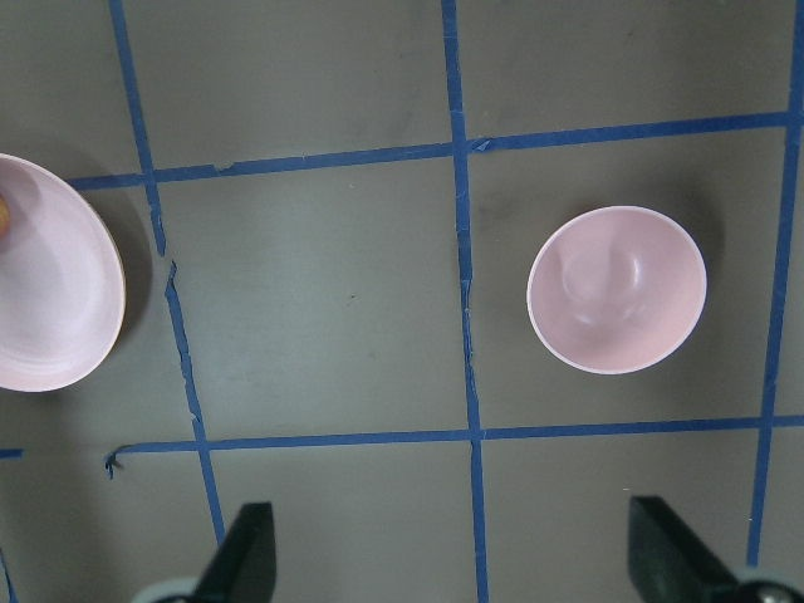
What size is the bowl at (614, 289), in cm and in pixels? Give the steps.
True size ≈ 11.9 cm
Edge pixels: (526, 290), (706, 290)
Size in the image = 706 - 526 = 180 px
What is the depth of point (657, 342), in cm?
42.1
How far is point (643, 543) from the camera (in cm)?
13.7
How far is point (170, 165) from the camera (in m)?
0.452
